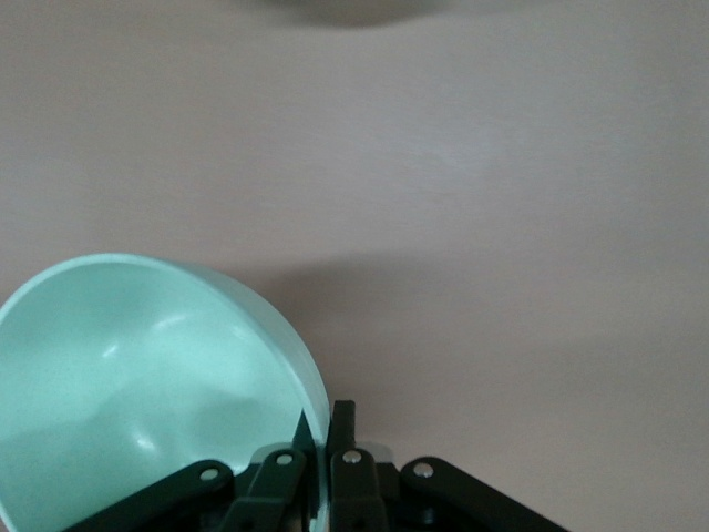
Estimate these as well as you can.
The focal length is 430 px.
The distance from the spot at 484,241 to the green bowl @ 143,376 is 184 mm.
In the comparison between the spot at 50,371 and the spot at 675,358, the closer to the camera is the spot at 50,371.
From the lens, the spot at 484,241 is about 240 mm away.
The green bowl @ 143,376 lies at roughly 185 mm from the camera.
